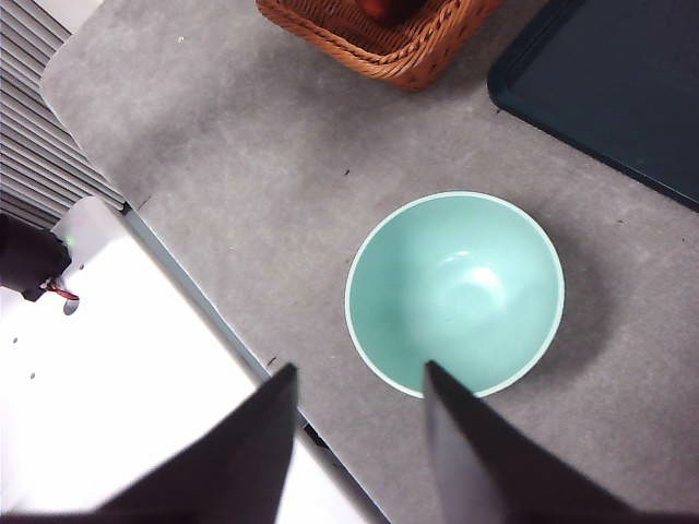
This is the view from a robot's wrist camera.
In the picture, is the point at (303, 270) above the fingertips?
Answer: Yes.
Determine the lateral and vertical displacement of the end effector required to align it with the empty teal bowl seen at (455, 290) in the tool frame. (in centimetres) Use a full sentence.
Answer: Move the gripper 6.4 centimeters to the right and 6.3 centimeters down.
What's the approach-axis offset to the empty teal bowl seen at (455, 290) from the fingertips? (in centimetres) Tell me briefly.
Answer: Still 18.9 centimeters.
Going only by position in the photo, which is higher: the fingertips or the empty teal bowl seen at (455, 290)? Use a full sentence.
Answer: The empty teal bowl seen at (455, 290) is higher in the photo.
